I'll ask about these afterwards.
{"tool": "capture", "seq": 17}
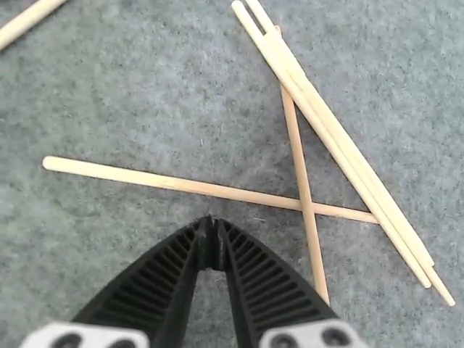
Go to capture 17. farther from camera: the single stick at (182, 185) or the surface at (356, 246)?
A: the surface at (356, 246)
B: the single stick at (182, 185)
A

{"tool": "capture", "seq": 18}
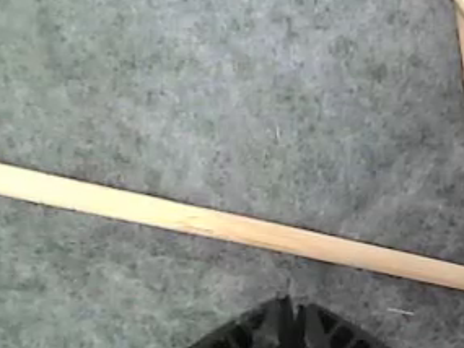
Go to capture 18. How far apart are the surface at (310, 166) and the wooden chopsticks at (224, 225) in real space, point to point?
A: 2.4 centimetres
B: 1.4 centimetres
A

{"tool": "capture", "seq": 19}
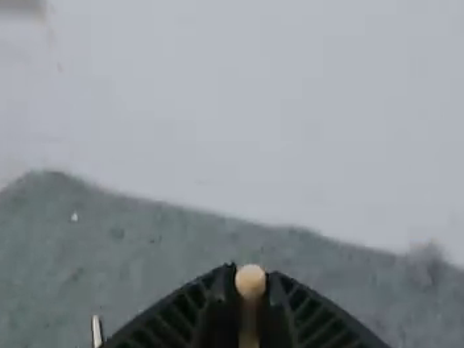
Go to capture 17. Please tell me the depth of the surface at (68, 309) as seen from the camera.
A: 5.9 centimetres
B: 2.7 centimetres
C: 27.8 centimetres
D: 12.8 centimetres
D

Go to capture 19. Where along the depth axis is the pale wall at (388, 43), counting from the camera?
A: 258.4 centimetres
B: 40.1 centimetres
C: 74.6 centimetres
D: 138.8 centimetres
B

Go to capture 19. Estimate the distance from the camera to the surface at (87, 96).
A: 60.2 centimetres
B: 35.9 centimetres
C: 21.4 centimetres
A

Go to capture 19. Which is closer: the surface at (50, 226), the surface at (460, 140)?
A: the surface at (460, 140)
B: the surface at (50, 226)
A

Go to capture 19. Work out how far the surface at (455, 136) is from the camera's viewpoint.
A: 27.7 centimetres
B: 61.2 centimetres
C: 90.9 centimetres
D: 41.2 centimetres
D

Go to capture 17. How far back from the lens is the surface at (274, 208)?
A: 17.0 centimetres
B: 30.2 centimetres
A

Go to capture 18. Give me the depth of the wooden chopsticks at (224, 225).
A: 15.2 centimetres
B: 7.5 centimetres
A

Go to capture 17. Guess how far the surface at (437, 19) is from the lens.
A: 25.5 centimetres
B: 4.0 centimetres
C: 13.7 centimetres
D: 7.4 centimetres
A

